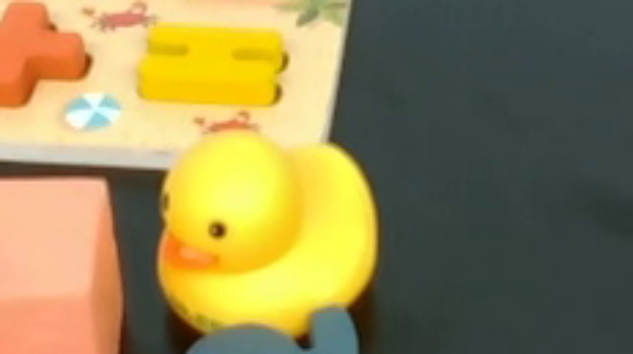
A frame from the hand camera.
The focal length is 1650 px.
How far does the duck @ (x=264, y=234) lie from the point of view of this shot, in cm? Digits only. 27.6
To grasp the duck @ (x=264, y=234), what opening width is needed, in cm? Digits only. 3.8
